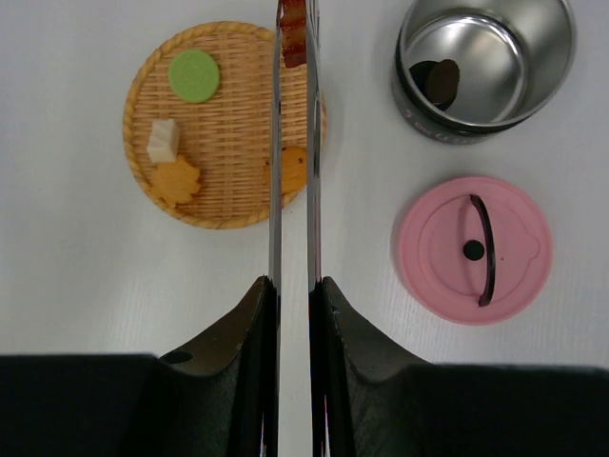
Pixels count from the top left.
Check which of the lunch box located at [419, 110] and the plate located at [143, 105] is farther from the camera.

The plate, I'd say.

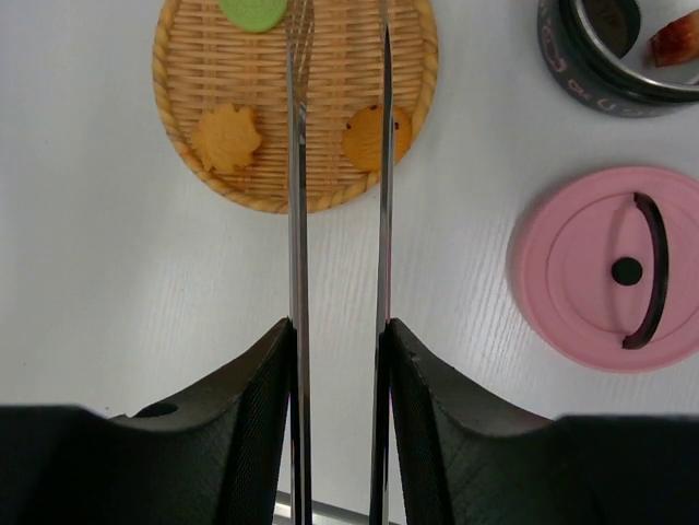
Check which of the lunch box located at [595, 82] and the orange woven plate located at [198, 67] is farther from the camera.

The orange woven plate, I'd say.

